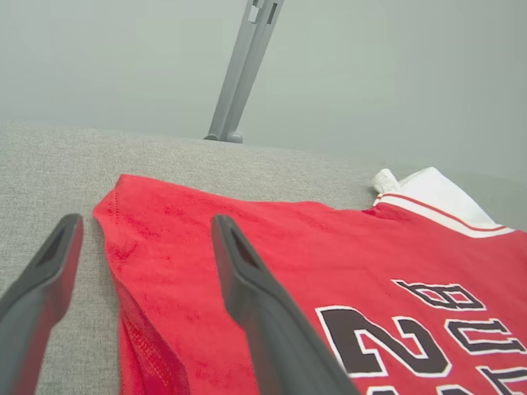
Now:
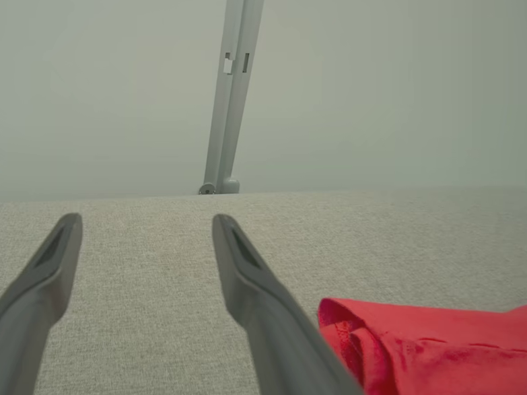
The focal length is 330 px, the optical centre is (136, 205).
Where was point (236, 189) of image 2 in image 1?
[240, 141]
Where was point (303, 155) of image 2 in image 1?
[310, 119]
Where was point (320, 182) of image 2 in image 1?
[320, 150]
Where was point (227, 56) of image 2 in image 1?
[254, 3]
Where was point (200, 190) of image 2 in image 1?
[206, 137]
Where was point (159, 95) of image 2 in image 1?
[178, 34]
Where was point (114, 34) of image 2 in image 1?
out of view
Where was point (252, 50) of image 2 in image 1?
[280, 1]
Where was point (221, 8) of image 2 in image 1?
out of view
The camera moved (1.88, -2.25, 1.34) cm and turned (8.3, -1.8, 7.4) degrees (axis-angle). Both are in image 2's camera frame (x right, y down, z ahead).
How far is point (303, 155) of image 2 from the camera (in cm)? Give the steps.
Match in image 1: (310, 119)
Lens distortion: small
Corrected for the turn = (310, 119) rotated by (-8.3, 1.8, -7.4) degrees = (308, 146)
Shift in y = 146 − 155 = -9 px, too small to triangulate
Estimated depth ≈ 72.7 cm
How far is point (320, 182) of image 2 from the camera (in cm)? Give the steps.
Match in image 1: (320, 150)
Lens distortion: small
Corrected for the turn = (320, 150) rotated by (-8.3, 1.8, -7.4) degrees = (325, 174)
Shift in y = 174 − 182 = -8 px, too small to triangulate
Estimated depth ≈ 76.8 cm
